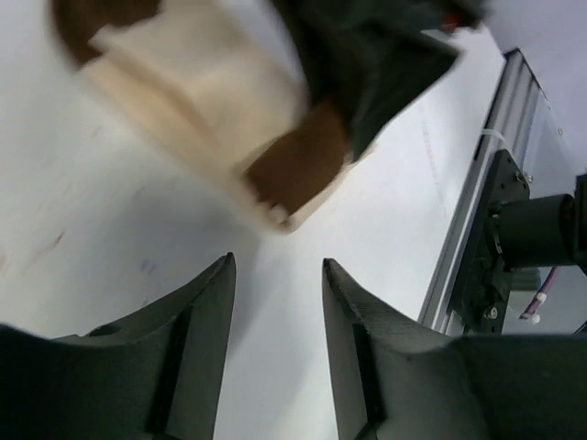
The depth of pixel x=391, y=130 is 28.5 centimeters.
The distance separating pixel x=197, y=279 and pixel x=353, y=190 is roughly 15.8 centimeters.
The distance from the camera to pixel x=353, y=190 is 24.9 centimeters.
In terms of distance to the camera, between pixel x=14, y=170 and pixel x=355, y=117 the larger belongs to pixel x=355, y=117.
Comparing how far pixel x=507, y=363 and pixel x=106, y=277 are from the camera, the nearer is pixel x=507, y=363.
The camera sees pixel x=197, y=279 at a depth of 11.6 centimeters.
